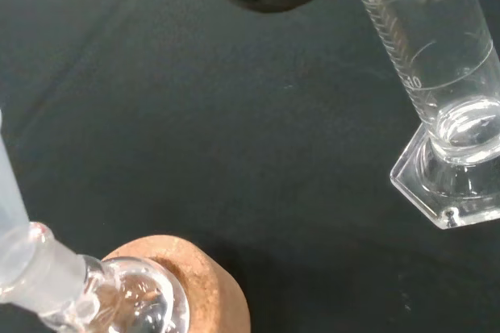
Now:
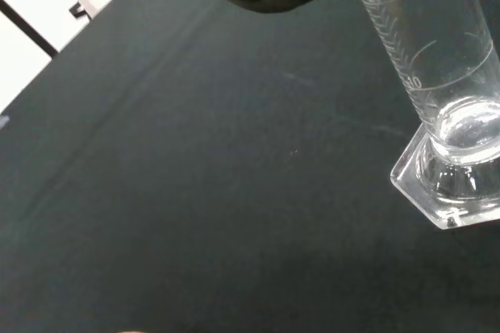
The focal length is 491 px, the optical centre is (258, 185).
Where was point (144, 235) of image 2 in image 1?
[151, 152]
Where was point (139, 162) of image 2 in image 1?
[137, 82]
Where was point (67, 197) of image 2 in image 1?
[65, 112]
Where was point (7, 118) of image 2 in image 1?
out of view
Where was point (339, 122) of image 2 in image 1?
[332, 60]
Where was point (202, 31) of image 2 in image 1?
out of view
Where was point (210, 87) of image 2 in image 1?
[203, 11]
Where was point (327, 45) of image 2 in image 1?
out of view
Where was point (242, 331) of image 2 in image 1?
[248, 237]
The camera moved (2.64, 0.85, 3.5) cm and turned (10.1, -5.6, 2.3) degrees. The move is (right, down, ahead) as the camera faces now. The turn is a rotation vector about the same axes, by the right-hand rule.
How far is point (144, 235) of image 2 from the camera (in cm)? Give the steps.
Same point in image 1: (151, 152)
Lens distortion: small
Corrected for the turn = (151, 152) rotated by (-10.1, 5.6, -2.3) degrees = (201, 242)
Disparity in x = 201 - 144 = 57 px
Pixels from centre = 201 - 258 = -57 px
Depth = (focal length * move right - pixels from centre * move ahead) / disparity = (491 * 2.64 - (-57) * 3.5) / 57 = (1296.24 - (-199.5)) / 57 = 1495.74 / 57 = 26.2 cm
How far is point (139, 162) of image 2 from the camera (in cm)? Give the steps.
Same point in image 1: (137, 82)
Lens distortion: small
Corrected for the turn = (137, 82) rotated by (-10.1, 5.6, -2.3) degrees = (187, 175)
Disparity in x = 187 - 139 = 48 px
Pixels from centre = 187 - 258 = -71 px
Depth = (focal length * move right - pixels from centre * move ahead) / disparity = (491 * 2.64 - (-71) * 3.5) / 48 = (1296.24 - (-248.5)) / 48 = 1544.74 / 48 = 32.2 cm
